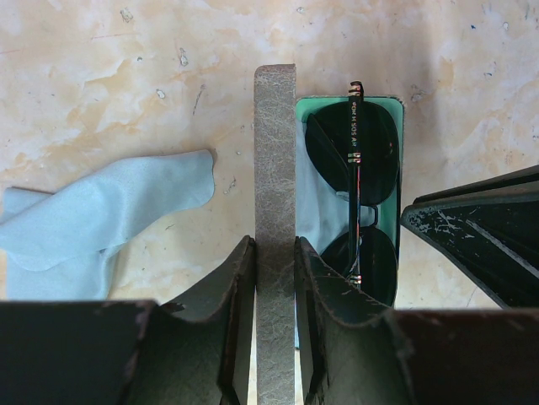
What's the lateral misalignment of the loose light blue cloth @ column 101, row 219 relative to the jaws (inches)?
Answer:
left: 3.8 in
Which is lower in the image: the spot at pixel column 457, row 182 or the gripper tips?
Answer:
the gripper tips
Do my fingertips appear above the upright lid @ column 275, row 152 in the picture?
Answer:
no
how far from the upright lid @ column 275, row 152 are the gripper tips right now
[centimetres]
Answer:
approx. 4.3 cm
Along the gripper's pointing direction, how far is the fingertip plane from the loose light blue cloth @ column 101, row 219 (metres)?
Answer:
approx. 0.027 m
